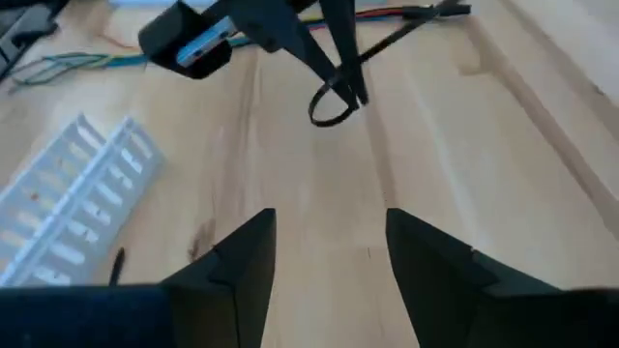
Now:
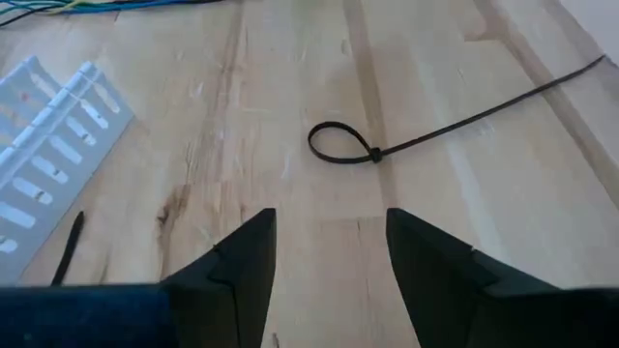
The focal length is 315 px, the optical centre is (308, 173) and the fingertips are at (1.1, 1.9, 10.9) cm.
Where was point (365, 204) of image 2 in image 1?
[371, 230]
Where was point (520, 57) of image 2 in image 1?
[513, 89]
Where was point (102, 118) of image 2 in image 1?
[136, 163]
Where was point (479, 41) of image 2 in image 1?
[473, 75]
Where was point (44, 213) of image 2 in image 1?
[91, 250]
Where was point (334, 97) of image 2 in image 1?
[342, 136]
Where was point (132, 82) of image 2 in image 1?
[161, 128]
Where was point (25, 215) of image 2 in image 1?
[77, 252]
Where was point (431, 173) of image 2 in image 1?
[433, 200]
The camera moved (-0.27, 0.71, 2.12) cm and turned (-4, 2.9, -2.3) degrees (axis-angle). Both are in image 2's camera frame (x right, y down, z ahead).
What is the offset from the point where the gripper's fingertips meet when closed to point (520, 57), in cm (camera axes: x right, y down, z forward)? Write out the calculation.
In image 1: (513, 89)
Lens distortion: small
With the camera's turn undone = (513, 89) rotated by (4, -2.9, 2.3) degrees = (498, 76)
Disparity in x = 498 - 520 = -22 px
Pixels from centre = 498 - 308 = 190 px
Depth = (focal length × move right - pixels from centre × move ahead) / disparity = (315 × (-0.27) - 190 × 2.12) / (-22) = (-85.05 - 402.8) / (-22) = -487.85 / (-22) = 22.2 cm
Right of the camera ≈ 15.1 cm
Down from the camera ≈ -8.3 cm
Offset = (right, down, depth) - fingertips = (15.1, -8.3, 22.2) - (1.1, 1.9, 10.9) = (14.0, -10.2, 11.3) cm
Between the fingers? no
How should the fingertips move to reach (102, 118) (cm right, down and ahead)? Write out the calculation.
In image 1: (136, 163)
Lens distortion: small
With the camera's turn undone = (136, 163) rotated by (4, -2.9, 2.3) degrees = (115, 133)
Disparity in y = 133 - 118 = 15 px
Pixels from centre = 133 - 173 = -40 px
Depth = (focal length × move down - pixels from centre × move ahead) / disparity = (315 × 0.71 - (-40) × 2.12) / 15 = (223.65 - (-84.8)) / 15 = 308.45 / 15 = 20.6 cm
Right of the camera ≈ -13.7 cm
Down from the camera ≈ -3.7 cm
Offset = (right, down, depth) - fingertips = (-13.7, -3.7, 20.6) - (1.1, 1.9, 10.9) = (-14.8, -5.6, 9.7) cm
Between the fingers? no
